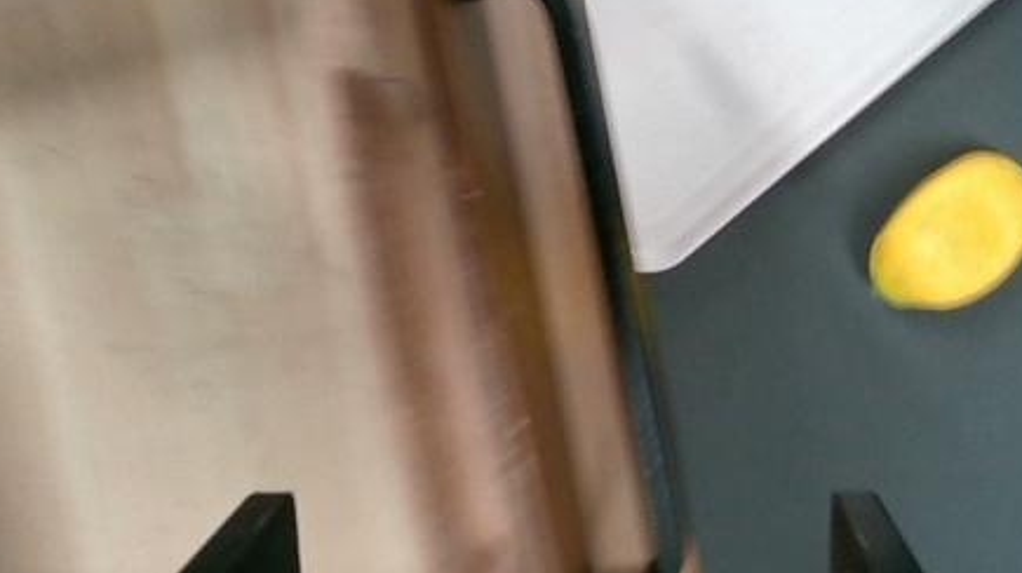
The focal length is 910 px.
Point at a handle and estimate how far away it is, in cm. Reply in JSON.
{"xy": [635, 313], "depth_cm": 20.6}
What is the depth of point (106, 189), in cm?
34.0
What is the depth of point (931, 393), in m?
0.46
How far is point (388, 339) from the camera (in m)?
0.17
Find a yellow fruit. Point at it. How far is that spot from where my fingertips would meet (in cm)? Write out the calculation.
Where the fingertips would meet: at (555, 509), depth ≈ 15.5 cm
Yellow fruit: at (964, 226), depth ≈ 41.7 cm
Ahead = object depth − fingertip depth = 41.7 − 15.5 = 26.2 cm
Right of the fingertips ≈ 17.2 cm
Down from the fingertips ≈ -4.0 cm
Total distance = √(ahead² + right² + down²) = √(26.2² + 17.2² + (-4.0)²) = 31.6 cm
